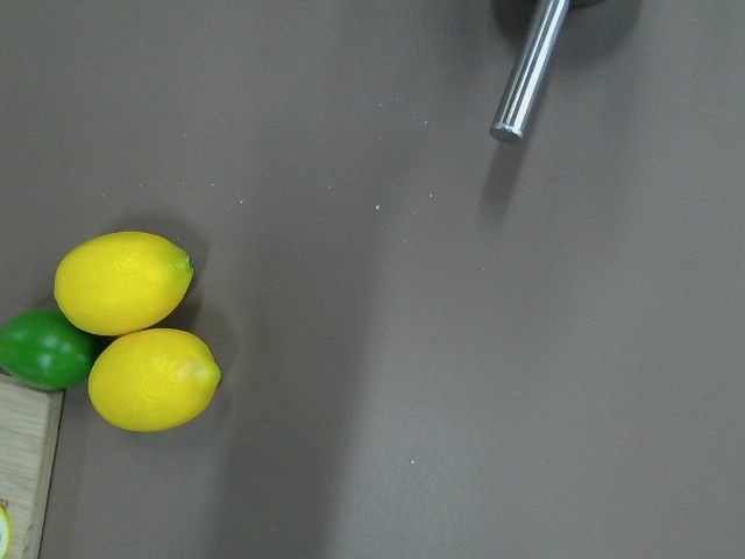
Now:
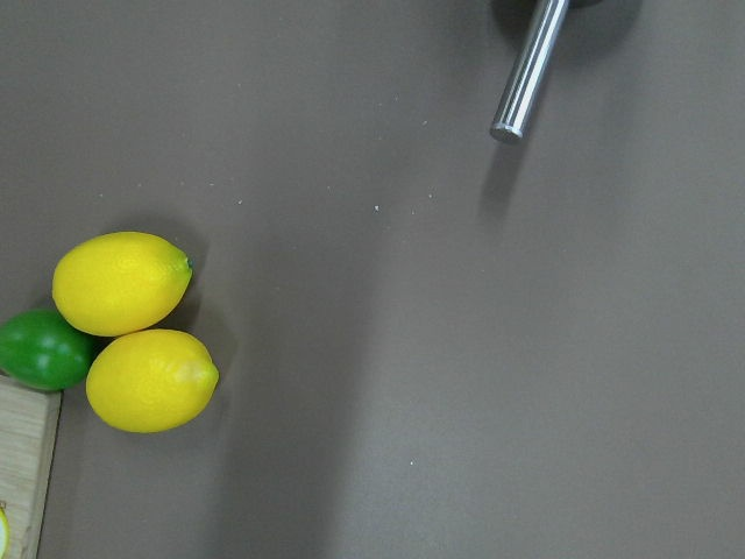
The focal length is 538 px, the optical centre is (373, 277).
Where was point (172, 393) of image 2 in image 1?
[174, 392]
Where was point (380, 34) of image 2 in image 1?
[380, 34]
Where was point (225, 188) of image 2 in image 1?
[226, 187]
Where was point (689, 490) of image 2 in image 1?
[689, 489]
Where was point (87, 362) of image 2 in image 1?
[89, 361]
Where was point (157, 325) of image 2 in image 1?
[159, 324]
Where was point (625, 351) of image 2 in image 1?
[625, 350]
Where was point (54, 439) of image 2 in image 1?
[55, 438]
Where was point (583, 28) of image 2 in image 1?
[583, 29]
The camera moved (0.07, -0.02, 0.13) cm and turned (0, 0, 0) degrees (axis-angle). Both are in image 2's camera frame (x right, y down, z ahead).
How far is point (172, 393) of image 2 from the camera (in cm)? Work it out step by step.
Same point in image 1: (174, 392)
Lens distortion: small
Without the rotation = (174, 392) rotated by (0, 0, 0) degrees = (174, 392)
Disparity in x = 174 - 172 = 2 px, too small to triangulate
Depth by eye: about 33.3 cm
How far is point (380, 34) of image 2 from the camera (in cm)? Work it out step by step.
Same point in image 1: (380, 34)
Lens distortion: small
Without the rotation = (380, 34) rotated by (0, 0, 0) degrees = (380, 34)
Disparity in x = 380 - 380 = 0 px, too small to triangulate
Depth by eye: about 37.1 cm
